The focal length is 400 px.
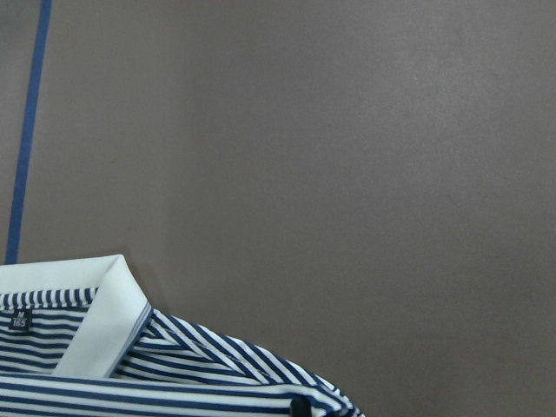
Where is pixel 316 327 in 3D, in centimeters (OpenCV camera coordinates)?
(2.2, 7.0, 23.4)

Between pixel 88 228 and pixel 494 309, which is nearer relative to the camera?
pixel 494 309

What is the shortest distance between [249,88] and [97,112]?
0.114 m

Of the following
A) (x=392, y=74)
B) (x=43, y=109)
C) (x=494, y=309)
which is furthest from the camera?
(x=43, y=109)

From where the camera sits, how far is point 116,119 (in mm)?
288

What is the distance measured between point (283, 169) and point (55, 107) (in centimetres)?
18.3

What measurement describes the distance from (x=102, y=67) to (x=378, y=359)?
0.277 meters

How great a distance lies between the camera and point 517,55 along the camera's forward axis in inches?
9.58

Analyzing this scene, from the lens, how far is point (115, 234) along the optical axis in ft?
0.883

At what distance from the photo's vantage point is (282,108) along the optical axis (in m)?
0.266

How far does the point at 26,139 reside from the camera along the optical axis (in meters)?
0.299

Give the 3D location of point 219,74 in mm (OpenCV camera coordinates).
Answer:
(-42, -93, 280)

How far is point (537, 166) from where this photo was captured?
228 mm

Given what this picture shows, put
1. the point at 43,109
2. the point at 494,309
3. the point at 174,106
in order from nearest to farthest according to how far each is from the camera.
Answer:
the point at 494,309 < the point at 174,106 < the point at 43,109

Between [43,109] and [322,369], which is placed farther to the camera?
[43,109]

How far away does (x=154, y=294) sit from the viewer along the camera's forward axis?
25.5cm

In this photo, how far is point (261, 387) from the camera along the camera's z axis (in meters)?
0.194

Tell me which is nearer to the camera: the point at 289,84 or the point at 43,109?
the point at 289,84

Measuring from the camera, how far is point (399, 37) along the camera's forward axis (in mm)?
260

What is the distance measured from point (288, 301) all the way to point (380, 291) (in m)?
0.053

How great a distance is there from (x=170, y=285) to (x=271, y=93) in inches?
5.59

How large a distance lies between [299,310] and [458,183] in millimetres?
119

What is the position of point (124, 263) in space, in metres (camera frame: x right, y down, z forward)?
(-0.098, 0.036, 0.256)
